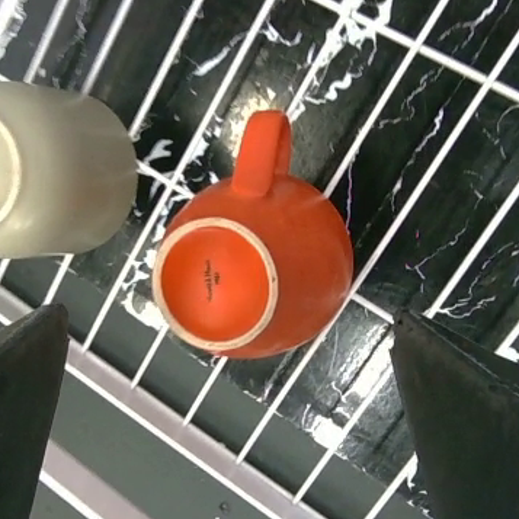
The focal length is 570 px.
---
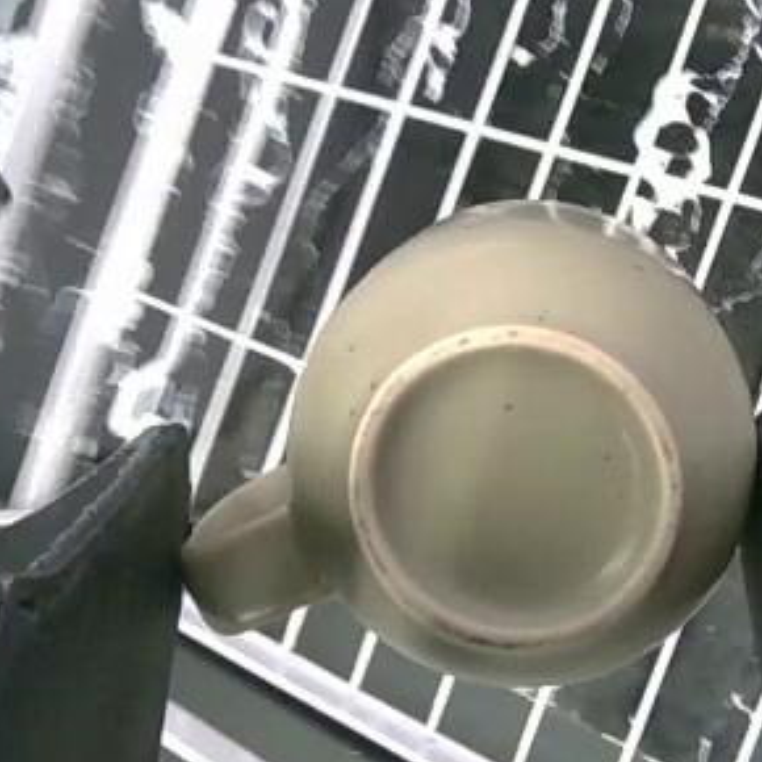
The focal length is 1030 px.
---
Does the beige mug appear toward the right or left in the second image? right
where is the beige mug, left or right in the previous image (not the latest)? left
